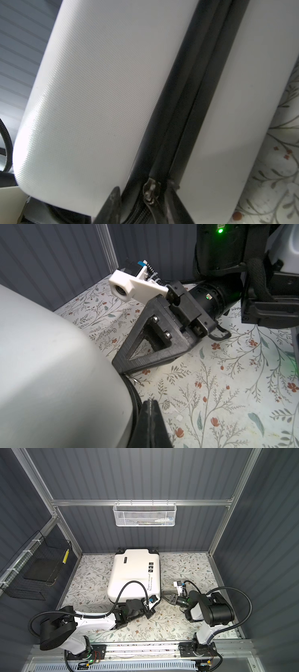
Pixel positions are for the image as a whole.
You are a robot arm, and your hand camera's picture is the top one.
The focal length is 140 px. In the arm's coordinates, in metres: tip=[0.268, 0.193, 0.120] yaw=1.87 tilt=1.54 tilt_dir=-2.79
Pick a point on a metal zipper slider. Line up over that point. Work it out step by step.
Metal zipper slider: pixel (151, 188)
Spot straight below the gripper: (217, 221)
Error right in the picture ≈ 0.008 m (measured parallel to the ground, though from here the point appears left of the landing spot)
Error up in the picture ≈ 0.001 m
Picture right, in the arm's axes = (cos(yaw), sin(yaw)) = (cos(1.87), sin(1.87)) = (-0.295, 0.956)
Picture up, in the arm's axes = (-sin(yaw), cos(yaw)) = (-0.956, -0.295)
Move = error right * picture right + error up * picture up = 0.008 * (-0.295, 0.956) + 0.001 * (-0.956, -0.295) = (-0.003, 0.007) m
Target = tip + move = (0.268, 0.193) + (-0.003, 0.007) = (0.265, 0.200) m
Length of the move = sqrt((-0.003)^2 + 0.007^2) = 0.008 m
Lined up to begin with (within 0.02 m)? 0.008 < 0.02, so yes
